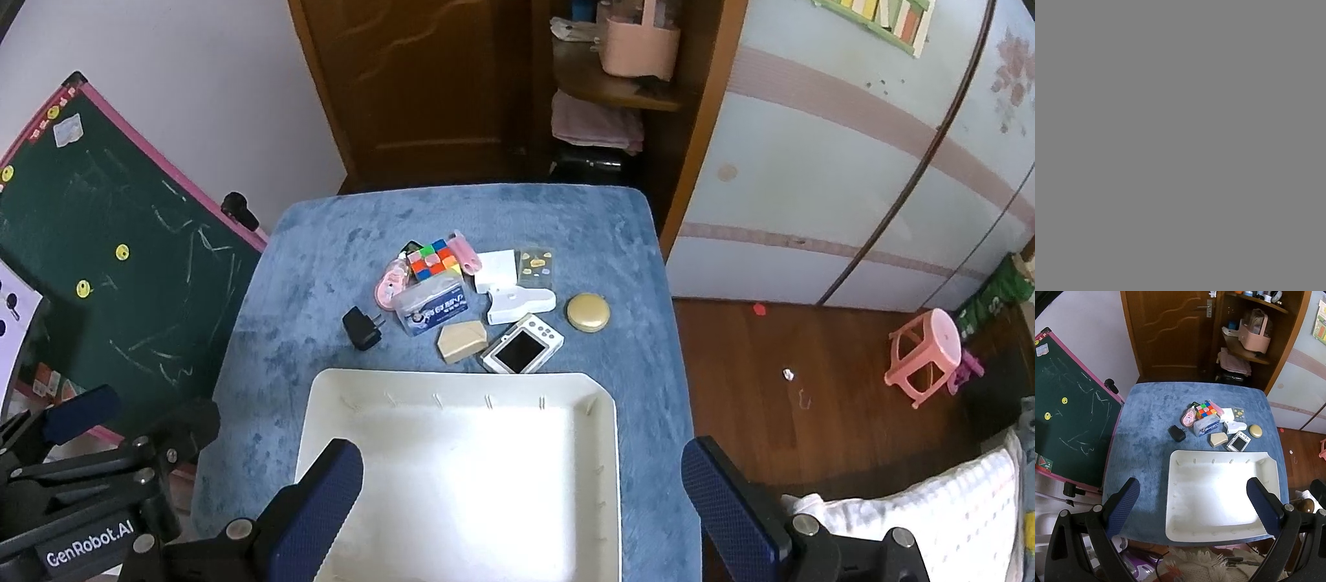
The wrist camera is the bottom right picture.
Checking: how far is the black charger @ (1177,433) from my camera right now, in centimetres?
46.4 centimetres

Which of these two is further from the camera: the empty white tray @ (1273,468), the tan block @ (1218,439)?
the tan block

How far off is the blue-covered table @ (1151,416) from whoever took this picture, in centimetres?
53.0 centimetres

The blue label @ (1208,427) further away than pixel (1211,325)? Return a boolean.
false

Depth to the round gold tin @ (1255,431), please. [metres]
0.458 metres

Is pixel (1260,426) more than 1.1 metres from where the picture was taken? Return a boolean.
false

